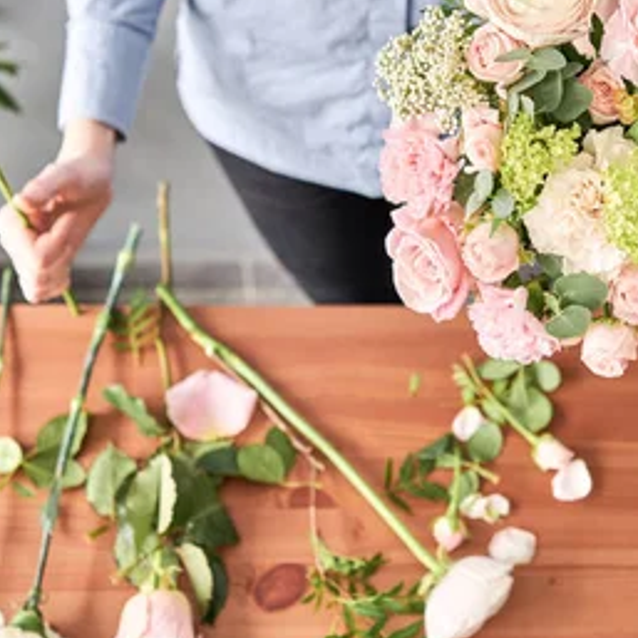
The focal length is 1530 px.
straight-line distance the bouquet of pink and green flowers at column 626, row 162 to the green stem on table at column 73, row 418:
47 cm.
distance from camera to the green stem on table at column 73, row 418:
107 cm.
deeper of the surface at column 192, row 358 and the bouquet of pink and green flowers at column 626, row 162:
The surface at column 192, row 358.
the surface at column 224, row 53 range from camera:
120 cm.
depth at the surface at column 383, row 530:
105 cm.
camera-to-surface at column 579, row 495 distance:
106 cm.
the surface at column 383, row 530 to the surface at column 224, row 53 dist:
40 cm.
